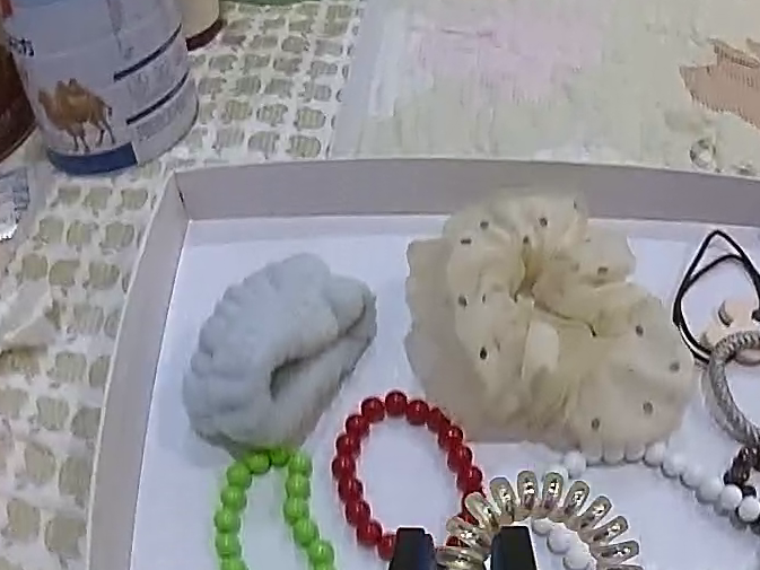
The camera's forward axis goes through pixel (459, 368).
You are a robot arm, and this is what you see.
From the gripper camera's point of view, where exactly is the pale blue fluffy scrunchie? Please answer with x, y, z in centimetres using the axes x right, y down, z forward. (-6.6, -1.0, 24.3)
